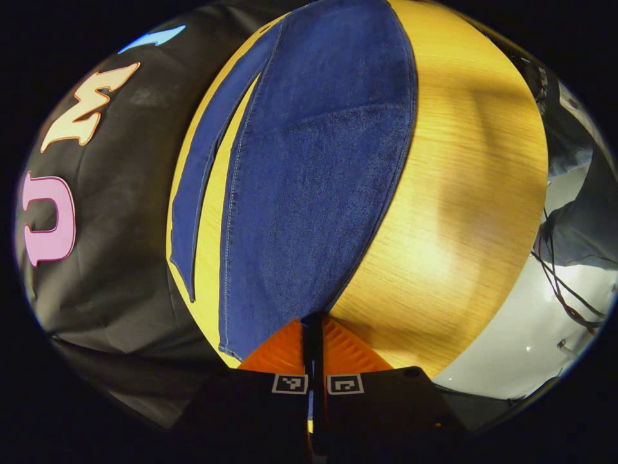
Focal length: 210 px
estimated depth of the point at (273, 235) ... 166mm
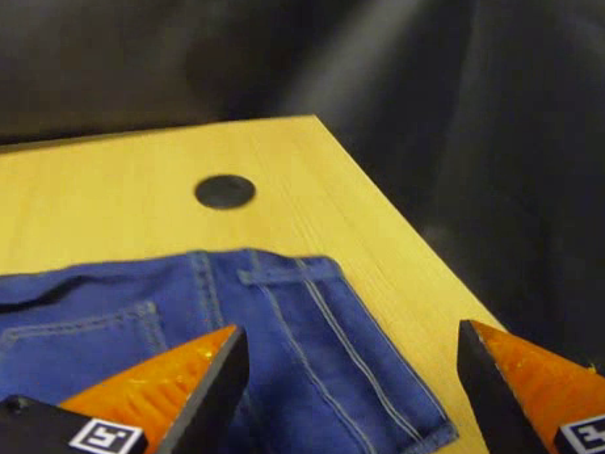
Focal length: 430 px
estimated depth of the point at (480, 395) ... 115mm
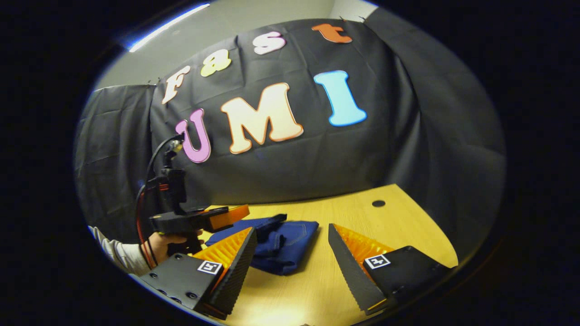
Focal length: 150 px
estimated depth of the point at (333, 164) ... 607mm
